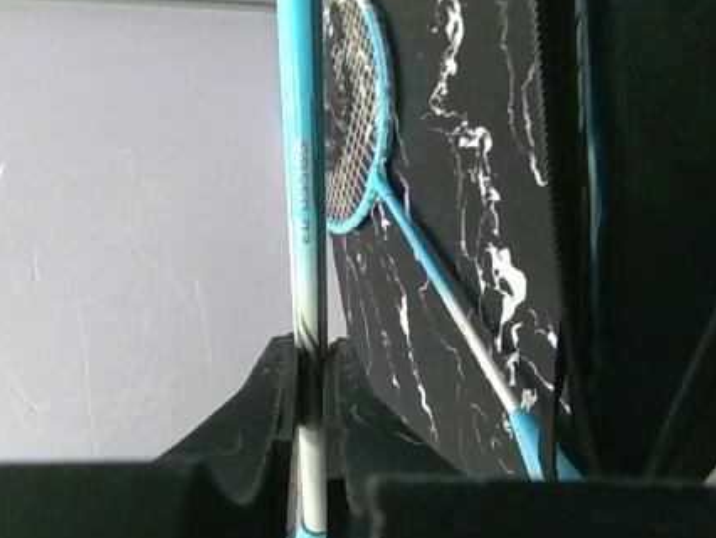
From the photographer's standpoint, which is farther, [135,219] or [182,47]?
[182,47]

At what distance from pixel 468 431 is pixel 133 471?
1.245 ft

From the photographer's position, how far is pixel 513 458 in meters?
0.355

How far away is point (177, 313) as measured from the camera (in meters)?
0.555

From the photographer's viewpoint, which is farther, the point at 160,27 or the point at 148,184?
the point at 160,27

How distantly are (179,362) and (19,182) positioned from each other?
20.5 centimetres

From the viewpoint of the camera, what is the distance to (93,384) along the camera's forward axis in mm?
516

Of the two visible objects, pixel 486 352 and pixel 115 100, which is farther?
pixel 115 100

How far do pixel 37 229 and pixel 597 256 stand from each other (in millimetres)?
447

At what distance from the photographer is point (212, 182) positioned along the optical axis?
1.966 feet

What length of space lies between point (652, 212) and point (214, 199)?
1.374 ft

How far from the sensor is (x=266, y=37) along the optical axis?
66.4cm

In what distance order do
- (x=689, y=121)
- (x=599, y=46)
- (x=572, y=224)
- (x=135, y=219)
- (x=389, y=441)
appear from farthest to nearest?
(x=135, y=219), (x=572, y=224), (x=599, y=46), (x=689, y=121), (x=389, y=441)

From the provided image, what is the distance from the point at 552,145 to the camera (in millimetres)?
309

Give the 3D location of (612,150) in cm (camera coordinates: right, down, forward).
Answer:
(10.5, -4.9, 27.6)

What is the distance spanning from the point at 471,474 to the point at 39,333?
21.56 inches

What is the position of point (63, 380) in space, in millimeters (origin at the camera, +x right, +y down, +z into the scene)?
(-235, 89, 509)

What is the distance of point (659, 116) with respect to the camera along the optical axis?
0.253 m

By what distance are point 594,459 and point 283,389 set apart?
0.229m

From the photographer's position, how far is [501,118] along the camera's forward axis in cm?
34.3

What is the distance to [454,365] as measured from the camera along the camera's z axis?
15.89 inches

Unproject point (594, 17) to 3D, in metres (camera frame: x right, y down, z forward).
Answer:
(0.099, -0.106, 0.279)

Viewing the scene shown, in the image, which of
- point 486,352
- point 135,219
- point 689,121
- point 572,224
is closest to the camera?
point 689,121
